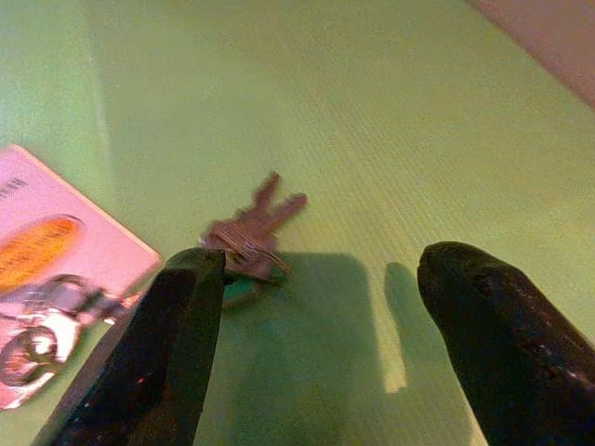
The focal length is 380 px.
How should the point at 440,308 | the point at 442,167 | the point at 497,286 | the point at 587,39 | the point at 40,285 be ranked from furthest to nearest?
the point at 587,39 → the point at 442,167 → the point at 40,285 → the point at 440,308 → the point at 497,286

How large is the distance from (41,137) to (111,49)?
73 millimetres

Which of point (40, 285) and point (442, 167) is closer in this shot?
point (40, 285)

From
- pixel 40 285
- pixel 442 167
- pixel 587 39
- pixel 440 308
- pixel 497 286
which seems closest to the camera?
pixel 497 286

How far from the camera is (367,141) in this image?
7.14 inches

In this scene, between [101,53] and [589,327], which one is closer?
[589,327]

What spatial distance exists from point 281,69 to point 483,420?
0.189 metres

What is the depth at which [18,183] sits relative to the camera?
0.452 feet

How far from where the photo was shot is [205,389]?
0.082 m

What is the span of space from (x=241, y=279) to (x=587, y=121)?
230 millimetres

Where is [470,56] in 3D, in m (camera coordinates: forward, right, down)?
(0.251, 0.118, -0.110)

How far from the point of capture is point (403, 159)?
17.6cm

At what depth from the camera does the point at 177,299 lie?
0.233ft

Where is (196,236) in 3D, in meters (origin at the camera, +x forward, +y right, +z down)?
(0.135, -0.036, 0.006)

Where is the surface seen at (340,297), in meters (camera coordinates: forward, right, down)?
(0.128, 0.015, 0.027)

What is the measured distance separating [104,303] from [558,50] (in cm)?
30.4

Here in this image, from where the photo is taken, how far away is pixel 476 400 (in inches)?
3.08

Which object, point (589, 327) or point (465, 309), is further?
point (589, 327)

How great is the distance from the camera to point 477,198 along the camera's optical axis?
0.545ft

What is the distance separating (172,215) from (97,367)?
85mm

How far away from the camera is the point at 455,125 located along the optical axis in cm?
19.9

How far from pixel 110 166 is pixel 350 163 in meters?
0.101

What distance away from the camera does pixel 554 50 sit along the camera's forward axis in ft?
0.828
